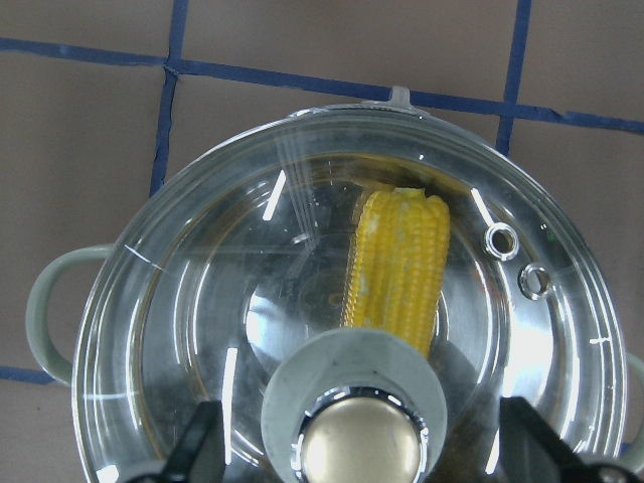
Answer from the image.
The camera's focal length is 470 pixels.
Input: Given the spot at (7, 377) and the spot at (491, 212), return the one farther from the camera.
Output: The spot at (7, 377)
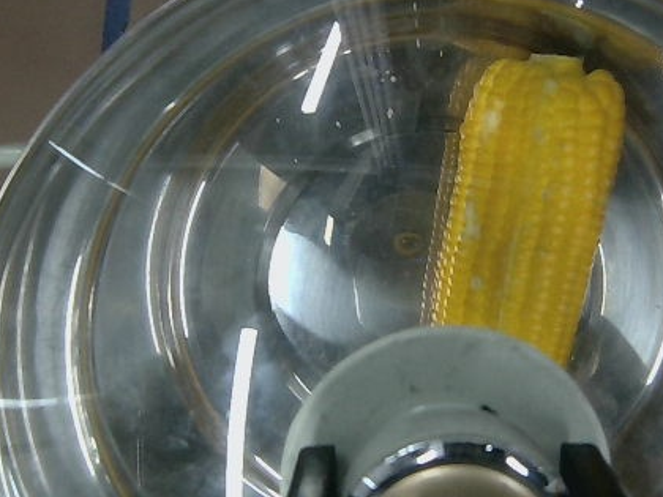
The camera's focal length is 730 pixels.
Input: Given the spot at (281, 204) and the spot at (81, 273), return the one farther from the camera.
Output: The spot at (281, 204)
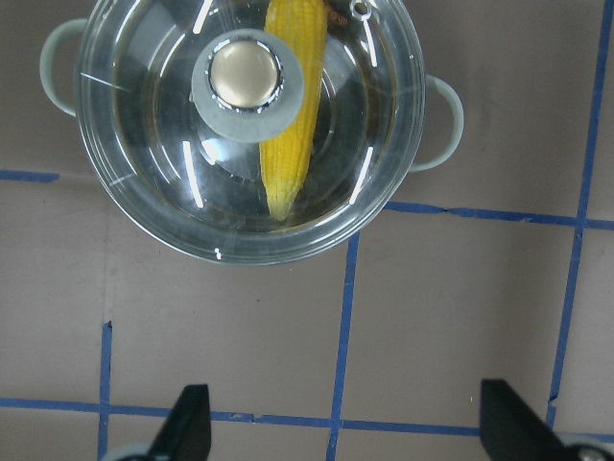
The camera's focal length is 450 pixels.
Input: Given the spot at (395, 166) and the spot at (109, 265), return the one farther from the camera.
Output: The spot at (109, 265)
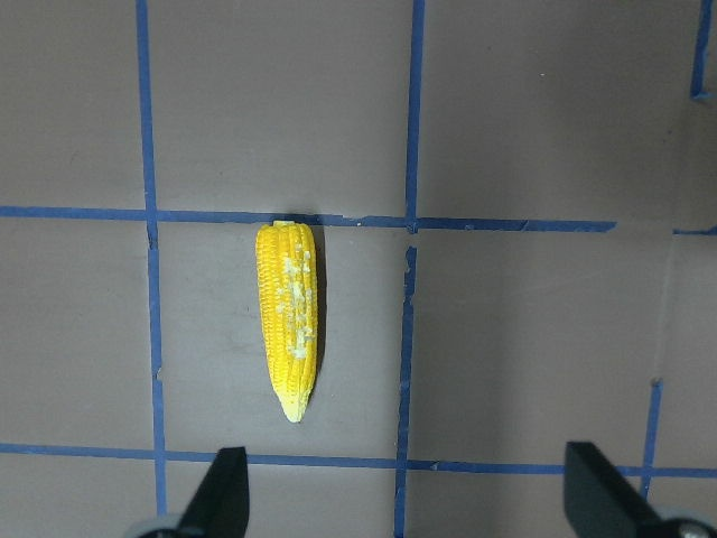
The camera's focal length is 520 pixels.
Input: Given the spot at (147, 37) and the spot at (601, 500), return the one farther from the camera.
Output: The spot at (147, 37)
